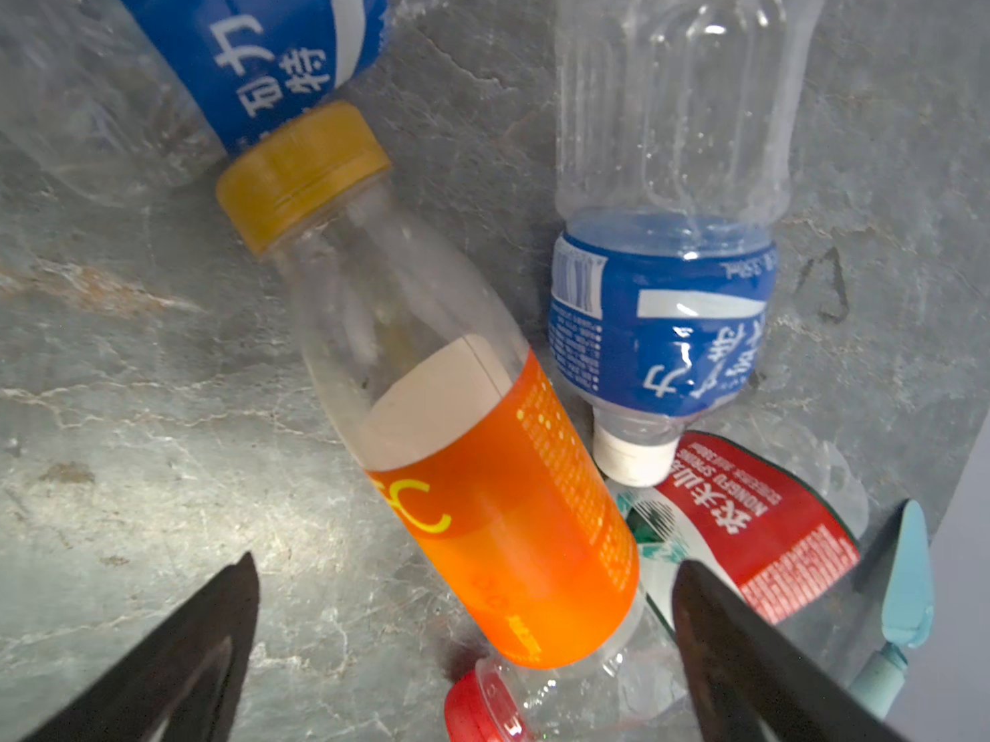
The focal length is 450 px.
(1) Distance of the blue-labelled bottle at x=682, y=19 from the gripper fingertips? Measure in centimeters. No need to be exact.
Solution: 13
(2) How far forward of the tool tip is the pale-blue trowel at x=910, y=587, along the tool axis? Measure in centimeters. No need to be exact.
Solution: 13
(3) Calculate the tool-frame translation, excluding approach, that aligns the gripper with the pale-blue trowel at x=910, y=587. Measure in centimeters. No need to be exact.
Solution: 29 right, 18 down
